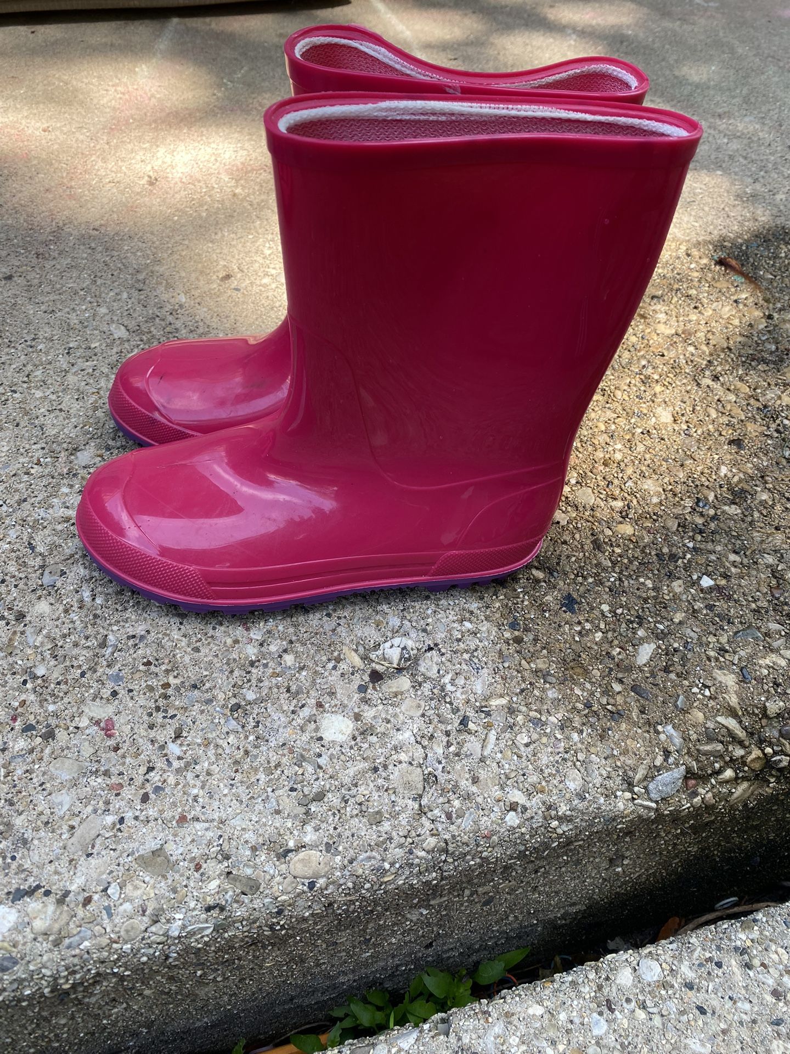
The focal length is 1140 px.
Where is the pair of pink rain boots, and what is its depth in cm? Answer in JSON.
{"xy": [397, 333], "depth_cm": 38.7}
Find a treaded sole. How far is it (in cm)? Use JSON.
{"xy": [316, 595], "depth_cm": 45.9}
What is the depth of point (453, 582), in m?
0.468
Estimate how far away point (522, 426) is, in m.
0.421
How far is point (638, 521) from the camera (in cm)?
50.9
